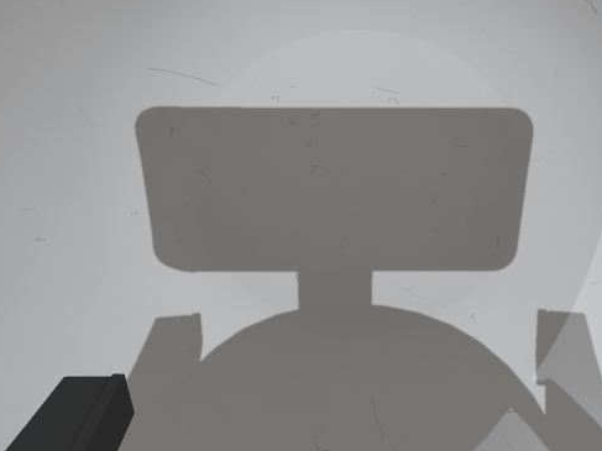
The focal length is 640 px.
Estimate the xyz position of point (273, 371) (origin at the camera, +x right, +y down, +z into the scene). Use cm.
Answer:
(-0.6, 3.5, 15.7)

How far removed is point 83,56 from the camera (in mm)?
114

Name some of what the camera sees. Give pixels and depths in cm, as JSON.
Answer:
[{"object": "bowl", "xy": [365, 204], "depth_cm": 13.6}]

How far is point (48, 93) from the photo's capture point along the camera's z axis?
11.6 centimetres

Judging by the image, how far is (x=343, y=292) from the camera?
0.486 ft

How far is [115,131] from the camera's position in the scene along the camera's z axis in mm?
128

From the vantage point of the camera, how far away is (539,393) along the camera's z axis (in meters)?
0.14

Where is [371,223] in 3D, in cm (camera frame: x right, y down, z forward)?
(1.5, -0.1, 13.8)

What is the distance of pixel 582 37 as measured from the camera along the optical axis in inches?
4.27

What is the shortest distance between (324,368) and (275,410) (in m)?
0.01

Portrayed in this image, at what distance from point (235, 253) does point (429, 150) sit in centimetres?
4.9

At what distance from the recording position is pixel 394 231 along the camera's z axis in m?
0.14

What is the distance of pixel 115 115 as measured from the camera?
125mm
